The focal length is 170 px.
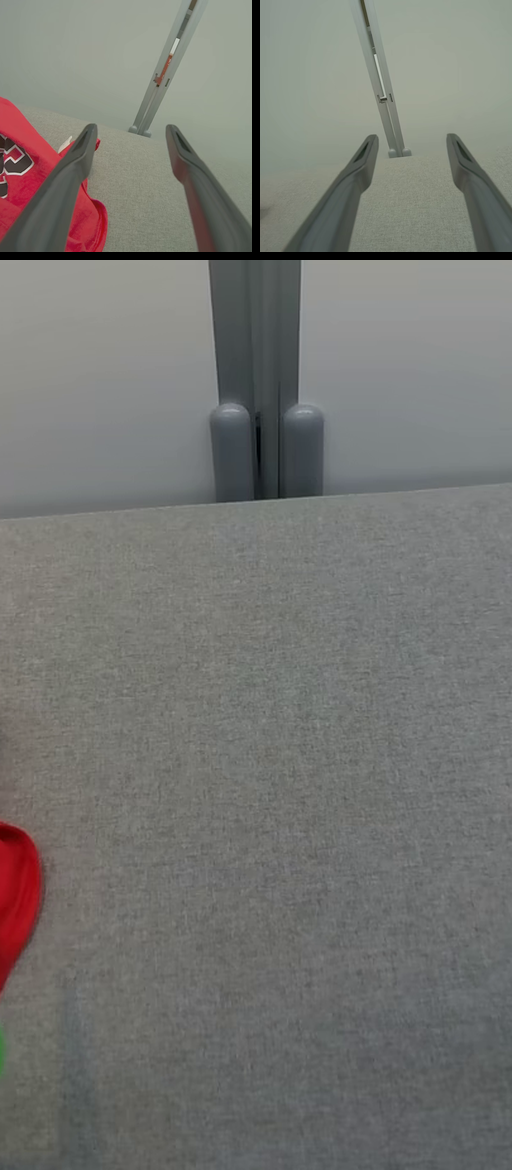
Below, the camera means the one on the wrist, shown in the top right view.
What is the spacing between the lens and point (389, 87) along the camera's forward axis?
71.3 cm

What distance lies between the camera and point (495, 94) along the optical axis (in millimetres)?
634

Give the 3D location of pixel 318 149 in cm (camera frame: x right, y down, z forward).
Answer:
(-33.7, 11.9, 91.5)

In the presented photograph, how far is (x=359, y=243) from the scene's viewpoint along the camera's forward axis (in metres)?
0.274

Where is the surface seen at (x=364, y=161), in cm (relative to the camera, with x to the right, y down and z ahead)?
(-1.1, 1.8, 9.0)

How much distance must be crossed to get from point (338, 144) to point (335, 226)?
2.791 ft

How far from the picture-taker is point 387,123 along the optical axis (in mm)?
785

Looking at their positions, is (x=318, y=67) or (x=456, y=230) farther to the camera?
(x=318, y=67)

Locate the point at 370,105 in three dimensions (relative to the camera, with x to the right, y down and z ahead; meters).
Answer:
(-0.064, -0.089, 0.768)

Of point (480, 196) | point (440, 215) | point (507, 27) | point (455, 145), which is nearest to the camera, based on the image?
point (480, 196)

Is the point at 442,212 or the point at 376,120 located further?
the point at 376,120

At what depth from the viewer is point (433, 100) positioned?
695 millimetres

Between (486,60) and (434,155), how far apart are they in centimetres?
42.8

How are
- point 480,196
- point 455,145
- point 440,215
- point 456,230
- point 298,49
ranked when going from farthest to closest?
point 298,49 > point 440,215 > point 456,230 > point 455,145 > point 480,196

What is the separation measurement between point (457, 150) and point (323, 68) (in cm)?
76.6

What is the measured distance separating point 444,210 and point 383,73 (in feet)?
1.830

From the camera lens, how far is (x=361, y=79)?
732 millimetres

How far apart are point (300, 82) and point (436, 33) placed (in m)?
0.601

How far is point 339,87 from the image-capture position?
76.7cm

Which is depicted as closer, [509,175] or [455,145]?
[455,145]

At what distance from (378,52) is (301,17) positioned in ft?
1.066

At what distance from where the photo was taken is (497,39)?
1.852ft

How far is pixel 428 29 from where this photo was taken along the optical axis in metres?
0.604
